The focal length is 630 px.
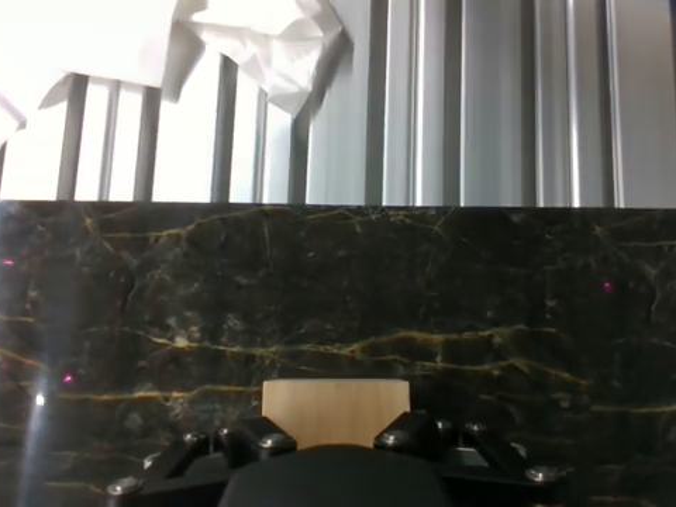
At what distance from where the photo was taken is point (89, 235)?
0.326m

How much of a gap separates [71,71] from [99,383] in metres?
0.163

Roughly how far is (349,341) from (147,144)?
148mm

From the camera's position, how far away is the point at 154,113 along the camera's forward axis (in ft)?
1.109

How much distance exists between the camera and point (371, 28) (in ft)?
1.125

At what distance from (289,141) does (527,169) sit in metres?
0.124

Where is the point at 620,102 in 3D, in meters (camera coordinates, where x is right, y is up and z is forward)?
(0.148, 0.079, 0.332)

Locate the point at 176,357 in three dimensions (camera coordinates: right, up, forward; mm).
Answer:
(-79, -51, 314)

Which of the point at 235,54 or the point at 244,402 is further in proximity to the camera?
the point at 235,54

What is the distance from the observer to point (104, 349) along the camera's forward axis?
1.034 ft

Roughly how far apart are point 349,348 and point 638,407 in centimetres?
13.9

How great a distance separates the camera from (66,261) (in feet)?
1.062

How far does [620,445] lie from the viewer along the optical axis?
0.299m

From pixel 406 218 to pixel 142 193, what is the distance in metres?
0.137

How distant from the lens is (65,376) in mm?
314

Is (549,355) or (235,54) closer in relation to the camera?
(549,355)

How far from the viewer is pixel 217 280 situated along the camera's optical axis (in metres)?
0.320

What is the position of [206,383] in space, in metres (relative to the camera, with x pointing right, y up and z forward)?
(-0.064, -0.063, 0.311)

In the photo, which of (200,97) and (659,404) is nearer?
(659,404)

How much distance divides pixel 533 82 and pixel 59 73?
9.83 inches

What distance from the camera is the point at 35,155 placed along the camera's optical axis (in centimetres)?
33.6
